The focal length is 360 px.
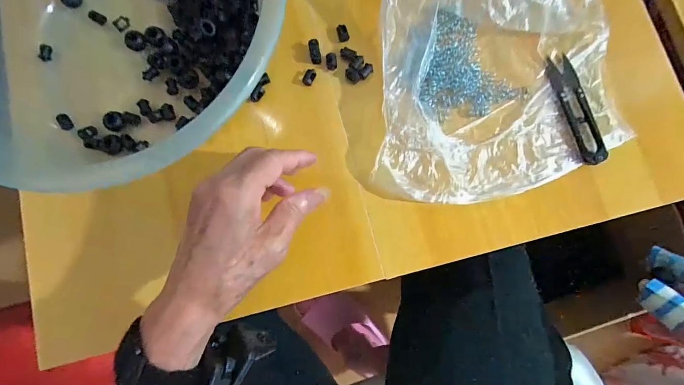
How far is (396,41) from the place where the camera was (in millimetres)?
304

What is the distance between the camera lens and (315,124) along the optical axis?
0.325 meters

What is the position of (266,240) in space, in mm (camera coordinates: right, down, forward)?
(-48, 31, 231)

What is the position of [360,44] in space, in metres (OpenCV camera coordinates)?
(0.017, -0.136, 0.331)

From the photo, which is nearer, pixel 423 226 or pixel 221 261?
pixel 221 261

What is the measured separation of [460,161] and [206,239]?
214 millimetres

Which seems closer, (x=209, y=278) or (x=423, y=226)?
(x=209, y=278)

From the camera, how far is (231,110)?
0.243m

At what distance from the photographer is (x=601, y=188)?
0.310 meters

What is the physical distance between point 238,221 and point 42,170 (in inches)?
9.38

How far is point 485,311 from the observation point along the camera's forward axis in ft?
1.180

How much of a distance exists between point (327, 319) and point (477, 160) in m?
0.536

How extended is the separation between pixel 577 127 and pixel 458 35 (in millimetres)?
131

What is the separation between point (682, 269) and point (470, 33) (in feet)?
0.936

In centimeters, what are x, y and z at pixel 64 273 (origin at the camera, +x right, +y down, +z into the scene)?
(-23.9, 7.0, 30.8)

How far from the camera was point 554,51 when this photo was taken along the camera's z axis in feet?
1.063

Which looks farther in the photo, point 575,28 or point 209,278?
point 575,28

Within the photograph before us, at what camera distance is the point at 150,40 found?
32.8 cm

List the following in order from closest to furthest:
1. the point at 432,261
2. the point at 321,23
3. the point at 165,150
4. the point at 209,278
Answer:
the point at 209,278
the point at 165,150
the point at 432,261
the point at 321,23

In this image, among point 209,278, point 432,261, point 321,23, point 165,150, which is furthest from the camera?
point 321,23

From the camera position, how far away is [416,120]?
0.986 feet

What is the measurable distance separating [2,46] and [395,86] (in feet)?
1.189

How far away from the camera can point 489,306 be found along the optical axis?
0.358 meters
